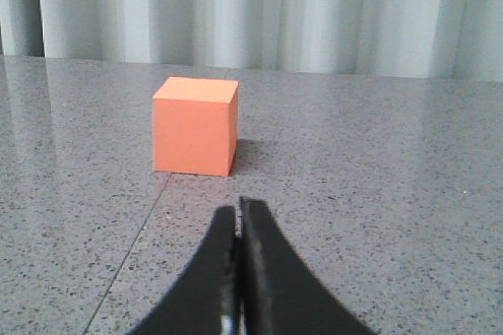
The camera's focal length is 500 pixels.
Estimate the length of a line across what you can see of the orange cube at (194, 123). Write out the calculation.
Physical size ≈ 8.2 cm
Opposite edges: (191, 174), (198, 79)
Apparent size = √((198 - 191)² + (174 - 79)²) = 95 px
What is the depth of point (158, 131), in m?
0.389
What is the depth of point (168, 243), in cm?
30.8
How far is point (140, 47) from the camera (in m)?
0.734
